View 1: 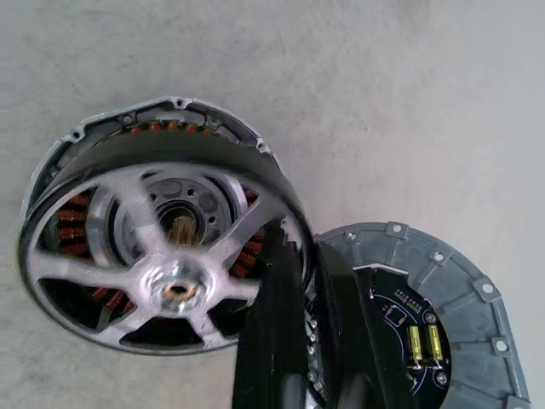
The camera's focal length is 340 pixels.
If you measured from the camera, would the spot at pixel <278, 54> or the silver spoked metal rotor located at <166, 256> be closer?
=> silver spoked metal rotor located at <166, 256>
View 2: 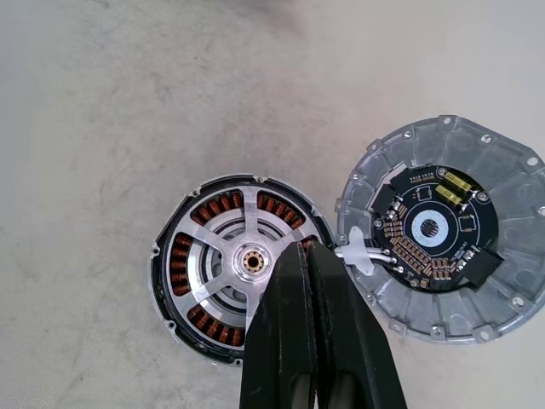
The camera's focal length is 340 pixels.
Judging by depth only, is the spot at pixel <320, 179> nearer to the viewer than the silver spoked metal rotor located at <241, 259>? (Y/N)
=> N
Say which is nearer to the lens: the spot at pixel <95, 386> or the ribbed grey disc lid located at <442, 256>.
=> ribbed grey disc lid located at <442, 256>
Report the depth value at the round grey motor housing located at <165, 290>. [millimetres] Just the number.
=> 150
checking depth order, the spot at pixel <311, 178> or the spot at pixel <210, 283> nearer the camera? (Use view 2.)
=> spot at pixel <210, 283>
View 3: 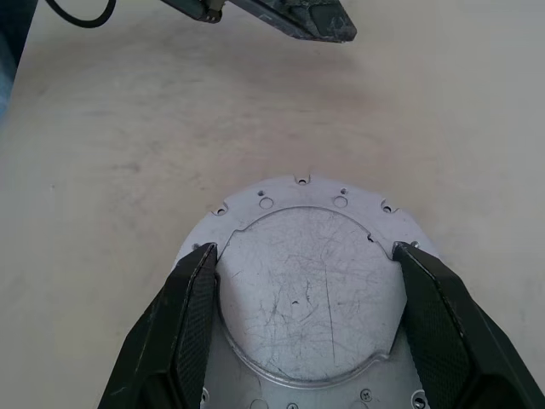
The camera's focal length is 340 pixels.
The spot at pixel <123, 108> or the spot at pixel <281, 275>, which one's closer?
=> spot at pixel <281, 275>
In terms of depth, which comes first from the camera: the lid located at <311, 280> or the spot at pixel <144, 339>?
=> spot at pixel <144, 339>
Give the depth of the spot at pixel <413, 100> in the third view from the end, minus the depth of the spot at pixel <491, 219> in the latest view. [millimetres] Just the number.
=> 61
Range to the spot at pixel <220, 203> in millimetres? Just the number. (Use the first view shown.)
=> 111
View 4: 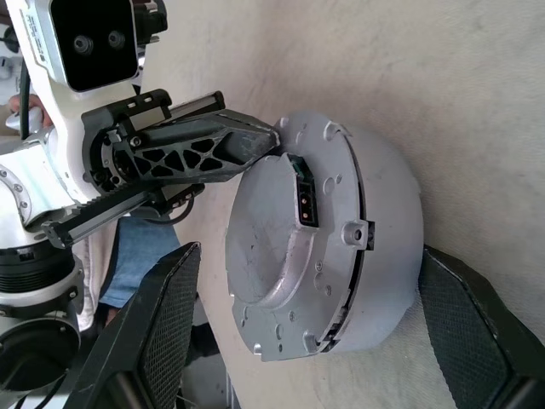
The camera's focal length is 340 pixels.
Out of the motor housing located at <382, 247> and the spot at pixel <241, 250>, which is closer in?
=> motor housing located at <382, 247>
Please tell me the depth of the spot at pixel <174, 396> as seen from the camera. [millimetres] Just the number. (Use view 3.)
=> 64
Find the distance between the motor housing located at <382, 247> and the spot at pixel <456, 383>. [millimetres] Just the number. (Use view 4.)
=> 34
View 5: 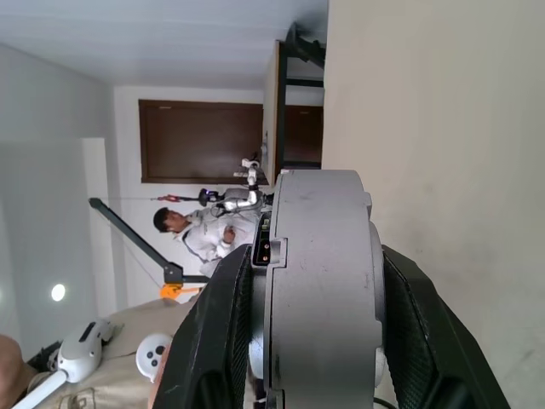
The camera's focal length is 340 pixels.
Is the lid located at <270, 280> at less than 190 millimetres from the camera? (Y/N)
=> Y
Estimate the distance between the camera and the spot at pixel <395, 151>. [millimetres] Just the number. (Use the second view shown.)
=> 144
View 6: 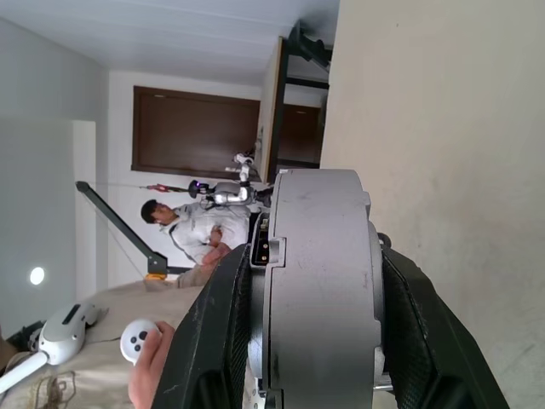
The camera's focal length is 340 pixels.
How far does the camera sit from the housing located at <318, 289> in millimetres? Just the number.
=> 75
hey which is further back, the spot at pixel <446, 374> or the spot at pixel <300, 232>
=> spot at pixel <300, 232>
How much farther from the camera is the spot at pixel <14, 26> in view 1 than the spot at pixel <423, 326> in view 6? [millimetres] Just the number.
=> 57
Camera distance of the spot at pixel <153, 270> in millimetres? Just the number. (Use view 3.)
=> 142
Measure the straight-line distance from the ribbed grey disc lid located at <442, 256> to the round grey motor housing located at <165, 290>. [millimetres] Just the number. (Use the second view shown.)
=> 117
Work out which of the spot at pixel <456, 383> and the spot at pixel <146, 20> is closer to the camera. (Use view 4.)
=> spot at pixel <456, 383>
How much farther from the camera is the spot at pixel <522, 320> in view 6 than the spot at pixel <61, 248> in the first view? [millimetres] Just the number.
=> 84
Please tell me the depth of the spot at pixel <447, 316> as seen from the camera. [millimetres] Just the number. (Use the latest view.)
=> 68
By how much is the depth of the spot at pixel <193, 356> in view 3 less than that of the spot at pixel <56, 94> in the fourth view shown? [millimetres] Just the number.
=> 68
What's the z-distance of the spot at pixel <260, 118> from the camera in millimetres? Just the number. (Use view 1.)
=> 170
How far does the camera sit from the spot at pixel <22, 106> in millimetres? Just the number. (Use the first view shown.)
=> 127
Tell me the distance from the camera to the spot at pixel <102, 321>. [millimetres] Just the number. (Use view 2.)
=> 171
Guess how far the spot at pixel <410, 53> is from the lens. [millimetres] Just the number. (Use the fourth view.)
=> 118
